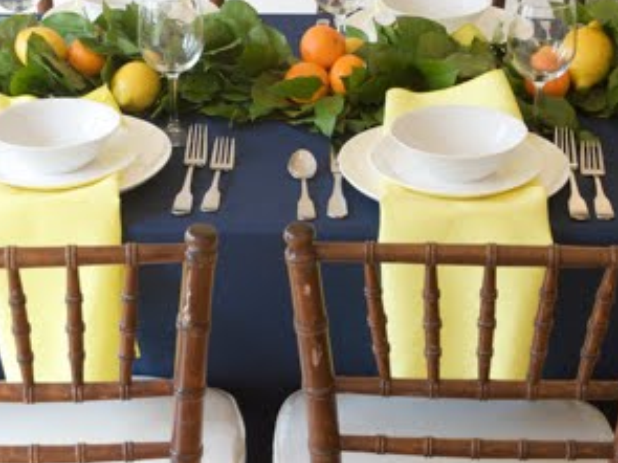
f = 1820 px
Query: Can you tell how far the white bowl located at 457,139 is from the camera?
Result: Estimated at 2.20 m.
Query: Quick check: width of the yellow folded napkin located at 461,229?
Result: The yellow folded napkin located at 461,229: about 0.19 m.
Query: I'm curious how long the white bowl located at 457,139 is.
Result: Around 0.16 m, longest side.
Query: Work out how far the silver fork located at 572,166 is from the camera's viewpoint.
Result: Looks like 2.20 m.
